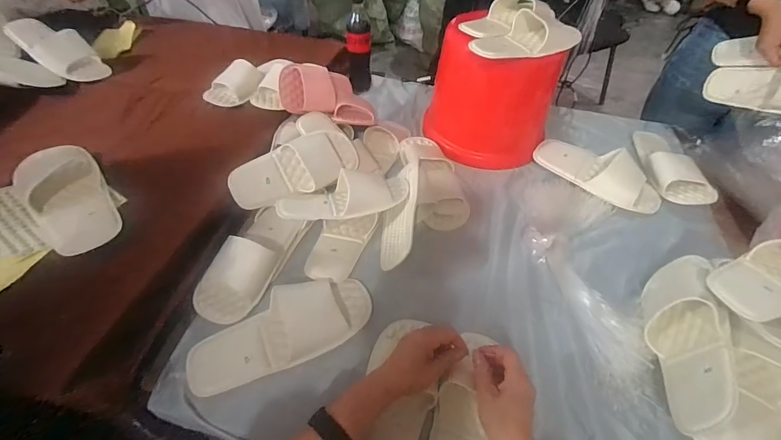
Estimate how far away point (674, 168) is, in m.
0.860
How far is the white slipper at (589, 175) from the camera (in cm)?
84.3
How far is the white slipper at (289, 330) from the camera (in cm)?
56.6
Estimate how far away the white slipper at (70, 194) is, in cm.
59.8
